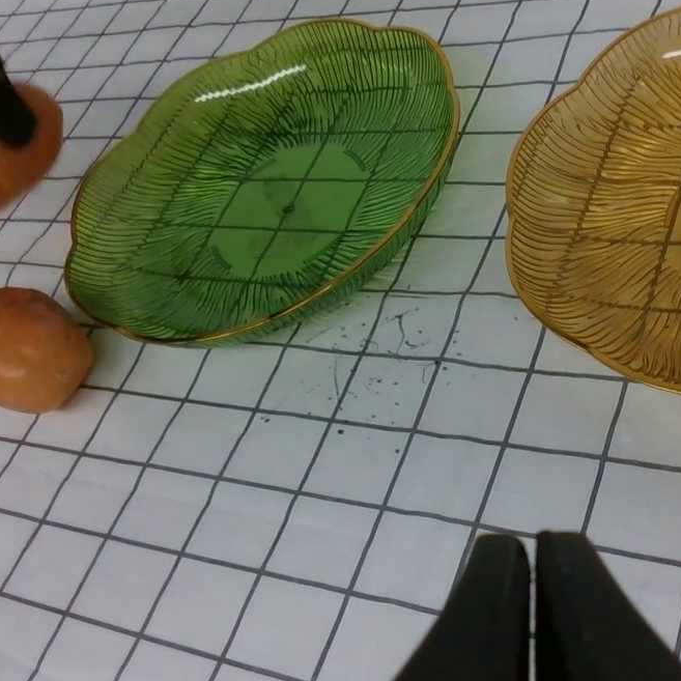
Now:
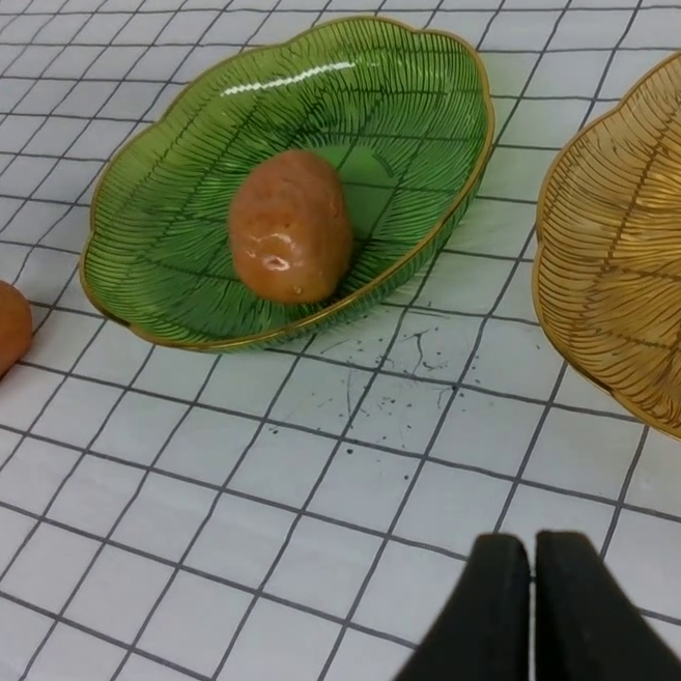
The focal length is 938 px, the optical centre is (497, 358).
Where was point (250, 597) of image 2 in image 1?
[253, 576]
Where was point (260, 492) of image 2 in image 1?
[256, 478]
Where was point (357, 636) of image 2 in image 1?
[359, 604]
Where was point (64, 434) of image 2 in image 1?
[59, 440]
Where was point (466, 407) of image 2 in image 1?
[450, 380]
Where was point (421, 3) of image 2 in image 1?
[381, 4]
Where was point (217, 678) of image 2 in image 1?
[226, 655]
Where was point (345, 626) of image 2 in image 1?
[348, 595]
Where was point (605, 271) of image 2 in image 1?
[576, 241]
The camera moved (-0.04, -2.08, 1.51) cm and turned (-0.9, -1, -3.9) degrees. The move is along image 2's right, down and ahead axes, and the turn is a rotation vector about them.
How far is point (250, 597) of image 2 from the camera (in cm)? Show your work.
Same point in image 1: (253, 576)
Lens distortion: small
Without the rotation = (253, 576) rotated by (0.9, 1, 3.9) degrees = (258, 543)
Parallax in y = 543 − 597 = -54 px
Pixels from centre = 543 − 358 = 185 px
Depth = (focal length × move down − pixels from centre × move ahead) ÷ parallax = (938 × (-2.08) − 185 × 1.51) ÷ (-54) = (-1951.04 − 279.35) ÷ (-54) = -2230.39 ÷ (-54) = 41.3 cm
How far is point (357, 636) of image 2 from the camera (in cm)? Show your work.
Same point in image 1: (359, 604)
Lens distortion: small
Without the rotation = (359, 604) rotated by (0.9, 1, 3.9) degrees = (360, 578)
Parallax in y = 578 − 636 = -58 px
Pixels from centre = 578 − 358 = 220 px
Depth = (focal length × move down − pixels from centre × move ahead) ÷ parallax = (938 × (-2.08) − 220 × 1.51) ÷ (-58) = (-1951.04 − 332.2) ÷ (-58) = -2283.24 ÷ (-58) = 39.4 cm
